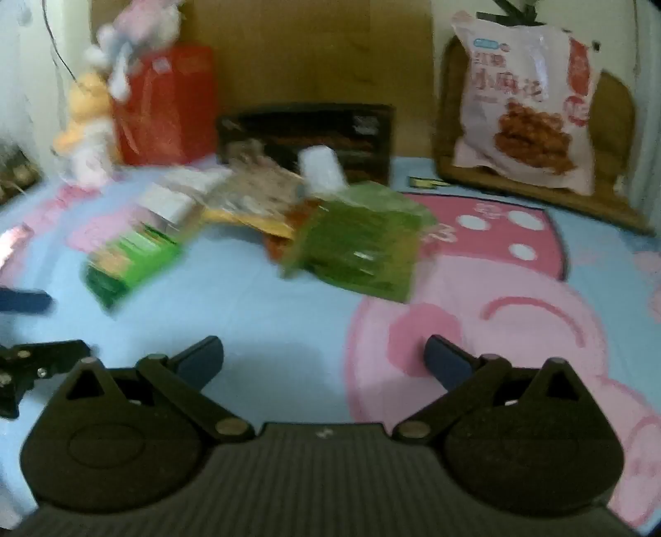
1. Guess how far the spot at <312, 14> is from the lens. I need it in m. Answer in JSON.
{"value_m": 0.371}
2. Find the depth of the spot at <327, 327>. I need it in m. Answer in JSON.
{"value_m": 0.173}
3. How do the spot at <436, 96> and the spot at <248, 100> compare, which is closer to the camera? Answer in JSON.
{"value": "spot at <436, 96>"}
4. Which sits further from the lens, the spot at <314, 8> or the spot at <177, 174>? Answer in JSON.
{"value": "spot at <314, 8>"}
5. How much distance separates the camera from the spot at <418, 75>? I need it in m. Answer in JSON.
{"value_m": 0.398}
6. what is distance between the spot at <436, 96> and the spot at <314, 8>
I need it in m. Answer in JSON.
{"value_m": 0.245}
